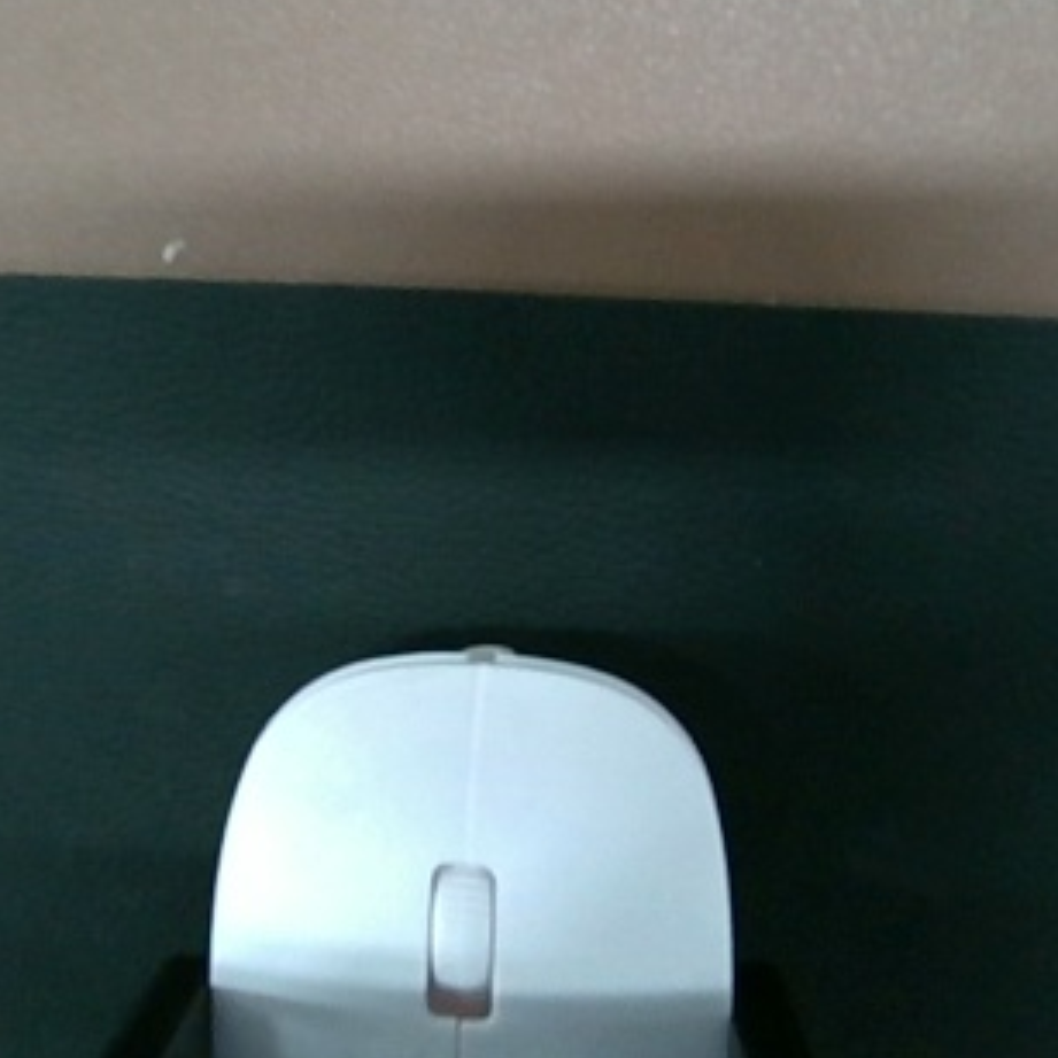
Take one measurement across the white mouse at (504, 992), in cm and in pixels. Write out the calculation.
True size ≈ 5.6 cm
Opposite edges: (211, 992), (728, 992)
Apparent size = 728 − 211 = 517 px
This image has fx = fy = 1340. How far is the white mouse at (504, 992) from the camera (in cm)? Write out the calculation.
Distance = focal length × true size ÷ apparent size = 1340 × 5.6 ÷ 517 = 14.5 cm
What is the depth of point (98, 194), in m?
0.152
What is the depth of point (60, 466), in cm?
16.1
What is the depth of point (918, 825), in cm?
16.5
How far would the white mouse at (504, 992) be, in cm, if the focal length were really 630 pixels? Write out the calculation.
Distance = focal length × true size ÷ apparent size = 630 × 5.6 ÷ 517 = 6.8 cm
